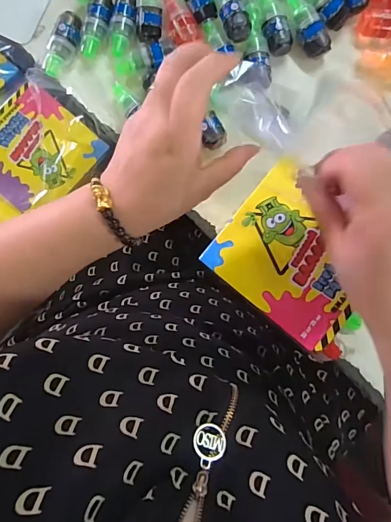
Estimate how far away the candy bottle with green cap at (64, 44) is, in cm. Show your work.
Endpoints: (76, 14), (50, 76)
True size: about 8.0 cm
Size in the image = sqrt((76 - 50)^2 + (76 - 14)^2) = 67 px
Focal length: about 370 px
Depth = focal length * true size / size in the image = 370 * 8.0 / 67 = 44.2 cm
